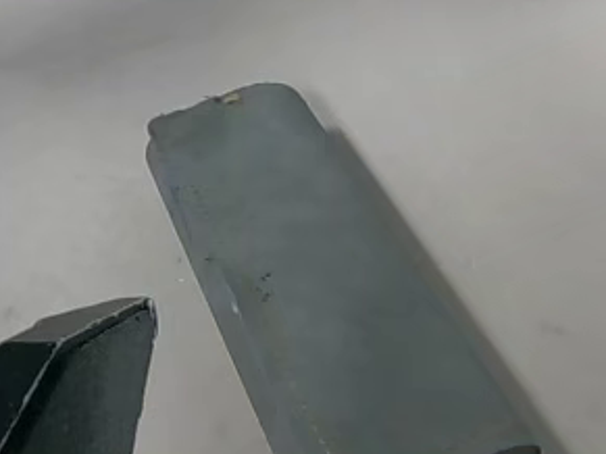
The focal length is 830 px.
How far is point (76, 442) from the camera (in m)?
0.078
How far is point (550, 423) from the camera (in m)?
0.222
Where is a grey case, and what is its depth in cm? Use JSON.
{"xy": [394, 432], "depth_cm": 19.3}
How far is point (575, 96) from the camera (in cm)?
29.4
